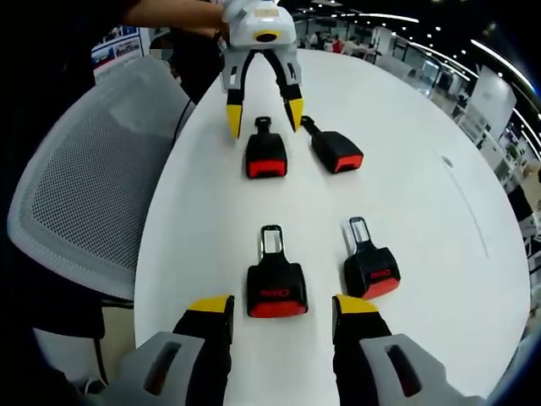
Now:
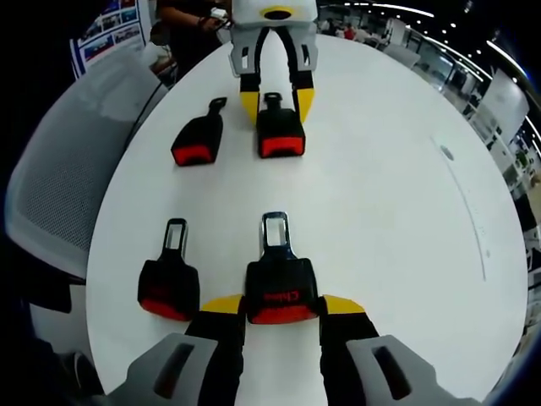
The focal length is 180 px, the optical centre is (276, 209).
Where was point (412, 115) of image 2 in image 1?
[416, 130]
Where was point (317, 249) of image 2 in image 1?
[379, 241]
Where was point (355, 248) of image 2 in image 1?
[401, 238]
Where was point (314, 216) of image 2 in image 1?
[371, 217]
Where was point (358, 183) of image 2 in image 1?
[393, 192]
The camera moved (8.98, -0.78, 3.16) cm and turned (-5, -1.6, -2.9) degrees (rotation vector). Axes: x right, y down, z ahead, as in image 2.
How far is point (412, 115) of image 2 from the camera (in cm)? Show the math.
Same point in image 1: (416, 130)
Lens distortion: too large to triangulate
Depth by eye ≈ 28.6 cm
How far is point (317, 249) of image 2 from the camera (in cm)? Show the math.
Same point in image 1: (379, 241)
Lens distortion: too large to triangulate
Depth by eye ≈ 15.4 cm
